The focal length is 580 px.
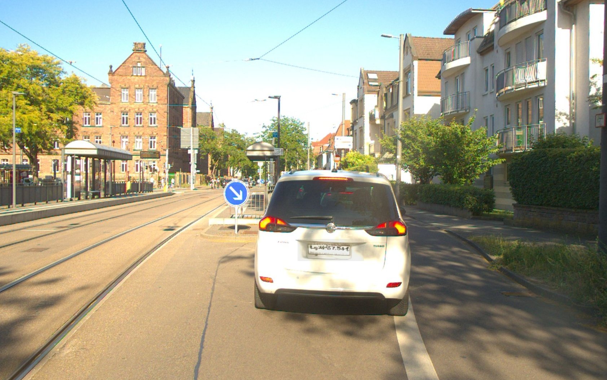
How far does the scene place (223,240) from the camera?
14536mm

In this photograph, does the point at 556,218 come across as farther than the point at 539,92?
No

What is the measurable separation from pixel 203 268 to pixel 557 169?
10904mm

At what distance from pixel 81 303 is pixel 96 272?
233 centimetres

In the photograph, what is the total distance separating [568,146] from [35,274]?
1467 cm

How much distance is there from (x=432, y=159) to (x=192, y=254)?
21.2 meters

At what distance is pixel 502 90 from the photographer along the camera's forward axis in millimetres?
30447

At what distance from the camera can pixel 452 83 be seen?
38.6 meters

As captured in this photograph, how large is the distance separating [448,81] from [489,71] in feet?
19.7

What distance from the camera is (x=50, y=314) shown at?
6.67 metres

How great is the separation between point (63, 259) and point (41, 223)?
31.8 feet

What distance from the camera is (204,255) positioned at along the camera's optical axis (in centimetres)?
1177

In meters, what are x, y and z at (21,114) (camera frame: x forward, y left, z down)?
(49.75, 24.04, -6.15)

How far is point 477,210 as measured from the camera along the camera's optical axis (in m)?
23.4

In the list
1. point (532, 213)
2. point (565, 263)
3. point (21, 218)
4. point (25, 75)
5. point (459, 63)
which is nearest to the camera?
point (565, 263)

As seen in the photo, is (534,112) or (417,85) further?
(417,85)

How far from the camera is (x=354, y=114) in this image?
75014 mm

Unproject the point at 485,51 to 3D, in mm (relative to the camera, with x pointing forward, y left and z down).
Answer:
(33538, -10525, -7612)

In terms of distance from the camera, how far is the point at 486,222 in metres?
21.4

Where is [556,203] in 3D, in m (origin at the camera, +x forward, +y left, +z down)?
(16.74, -7.26, 0.37)

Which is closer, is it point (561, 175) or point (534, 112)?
point (561, 175)

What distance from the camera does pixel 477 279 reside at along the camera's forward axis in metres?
9.54

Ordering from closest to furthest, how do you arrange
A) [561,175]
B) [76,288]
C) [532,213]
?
[76,288], [561,175], [532,213]
